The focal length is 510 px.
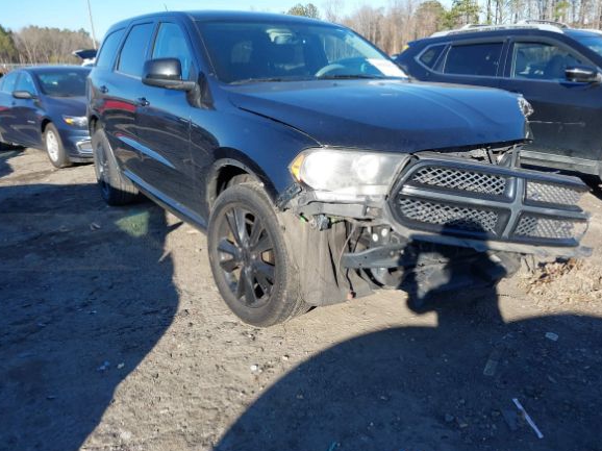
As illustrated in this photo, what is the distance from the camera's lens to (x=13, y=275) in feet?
13.6

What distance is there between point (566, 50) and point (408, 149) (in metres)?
4.38

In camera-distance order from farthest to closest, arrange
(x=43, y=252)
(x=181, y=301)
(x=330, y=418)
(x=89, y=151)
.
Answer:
(x=89, y=151) > (x=43, y=252) > (x=181, y=301) > (x=330, y=418)

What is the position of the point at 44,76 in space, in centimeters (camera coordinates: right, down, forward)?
(-442, -256, 884)

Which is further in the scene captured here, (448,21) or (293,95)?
(448,21)

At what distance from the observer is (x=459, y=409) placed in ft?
7.93

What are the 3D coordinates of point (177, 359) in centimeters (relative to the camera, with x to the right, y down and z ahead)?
(-71, 77, 290)

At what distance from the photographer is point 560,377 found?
2632mm

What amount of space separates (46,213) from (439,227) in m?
5.00

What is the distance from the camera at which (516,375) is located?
266 cm

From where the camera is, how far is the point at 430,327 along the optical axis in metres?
3.13

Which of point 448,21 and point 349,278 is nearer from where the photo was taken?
point 349,278

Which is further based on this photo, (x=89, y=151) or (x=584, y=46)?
(x=89, y=151)

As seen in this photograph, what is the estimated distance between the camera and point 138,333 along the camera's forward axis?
318cm

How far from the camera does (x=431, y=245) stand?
2.51 metres

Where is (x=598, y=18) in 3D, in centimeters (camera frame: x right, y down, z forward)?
(1000, -697, 1703)

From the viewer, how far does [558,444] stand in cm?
219

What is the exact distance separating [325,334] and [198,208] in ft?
4.17

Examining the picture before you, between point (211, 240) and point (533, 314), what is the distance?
2.15 meters

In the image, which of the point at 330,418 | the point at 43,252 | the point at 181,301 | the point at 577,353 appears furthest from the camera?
the point at 43,252

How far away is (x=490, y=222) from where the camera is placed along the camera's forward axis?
2.52m

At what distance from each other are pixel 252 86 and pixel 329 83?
505 millimetres

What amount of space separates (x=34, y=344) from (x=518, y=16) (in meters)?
23.8
